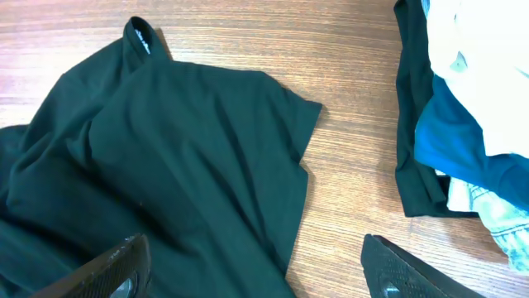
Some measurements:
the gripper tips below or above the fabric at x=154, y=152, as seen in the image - below
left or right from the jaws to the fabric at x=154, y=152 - left
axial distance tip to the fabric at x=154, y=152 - 261 millimetres
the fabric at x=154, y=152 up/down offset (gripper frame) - down: 88 millimetres
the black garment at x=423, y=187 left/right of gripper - right
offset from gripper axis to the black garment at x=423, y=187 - right: 162 millimetres and down: 76 millimetres
